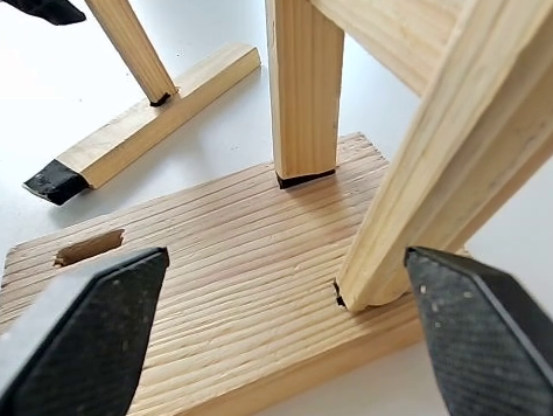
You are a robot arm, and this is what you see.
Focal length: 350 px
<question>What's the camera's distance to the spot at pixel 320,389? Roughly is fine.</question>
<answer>Roughly 15 cm from the viewpoint.</answer>
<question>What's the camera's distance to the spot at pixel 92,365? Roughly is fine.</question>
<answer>Roughly 7 cm from the viewpoint.</answer>
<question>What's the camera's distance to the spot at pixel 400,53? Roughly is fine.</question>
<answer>Roughly 11 cm from the viewpoint.</answer>
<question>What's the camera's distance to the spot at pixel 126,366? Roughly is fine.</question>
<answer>Roughly 8 cm from the viewpoint.</answer>
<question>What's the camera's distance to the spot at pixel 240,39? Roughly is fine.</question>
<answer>Roughly 41 cm from the viewpoint.</answer>
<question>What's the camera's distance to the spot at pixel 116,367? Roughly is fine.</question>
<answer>Roughly 8 cm from the viewpoint.</answer>
